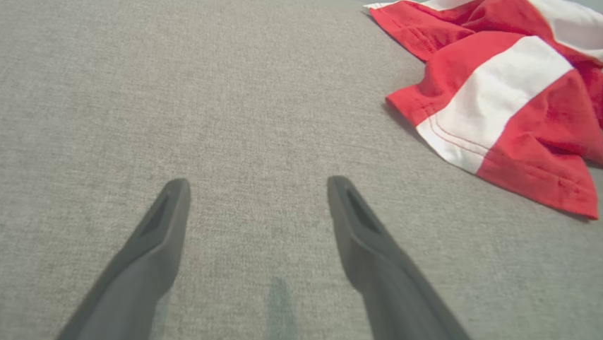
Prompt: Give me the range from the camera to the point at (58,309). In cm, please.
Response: Close to 11 cm.

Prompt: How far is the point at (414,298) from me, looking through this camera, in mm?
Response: 70 mm, roughly.

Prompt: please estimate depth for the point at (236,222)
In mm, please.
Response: It's roughly 149 mm from the lens.

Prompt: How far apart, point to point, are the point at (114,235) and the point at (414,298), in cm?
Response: They're about 11 cm apart.

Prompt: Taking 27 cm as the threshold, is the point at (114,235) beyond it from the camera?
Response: No.

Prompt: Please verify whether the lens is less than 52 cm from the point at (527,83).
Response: Yes.

